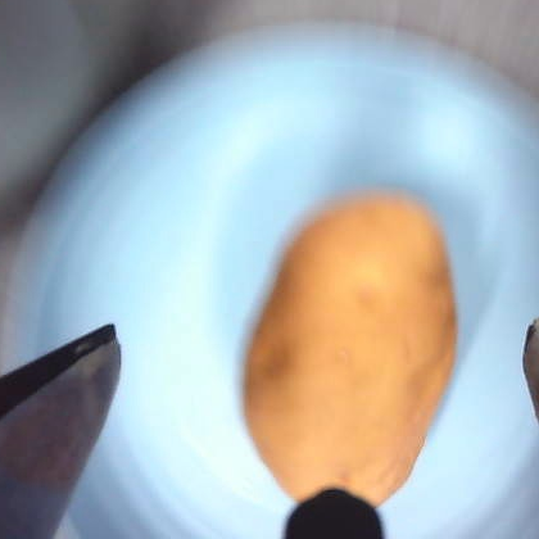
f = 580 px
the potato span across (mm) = 60
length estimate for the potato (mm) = 95
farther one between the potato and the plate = plate
